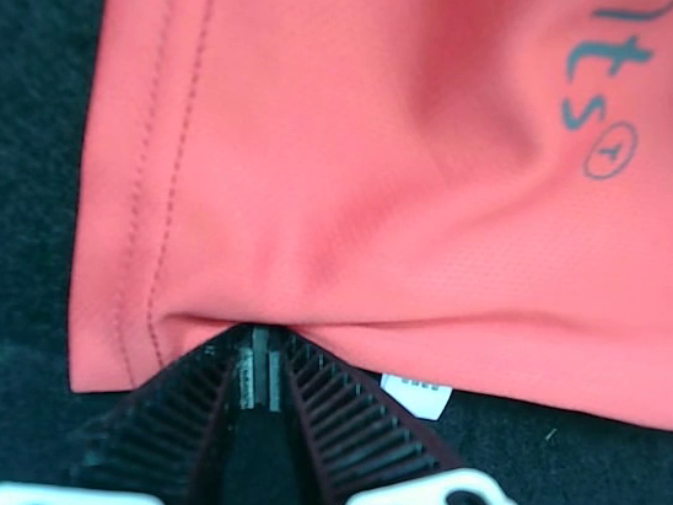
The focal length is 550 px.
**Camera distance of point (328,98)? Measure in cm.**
The z-distance from the camera to point (328,98) is 12.4 centimetres.

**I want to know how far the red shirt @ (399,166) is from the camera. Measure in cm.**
The camera is separated from the red shirt @ (399,166) by 12.9 centimetres.

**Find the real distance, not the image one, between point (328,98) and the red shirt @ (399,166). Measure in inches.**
From point (328,98) to the red shirt @ (399,166) it is 0.9 inches.

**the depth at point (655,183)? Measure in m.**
The camera sees point (655,183) at a depth of 0.139 metres.

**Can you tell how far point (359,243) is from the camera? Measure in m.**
Point (359,243) has a depth from the camera of 0.130 metres.

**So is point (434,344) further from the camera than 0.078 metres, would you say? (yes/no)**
yes

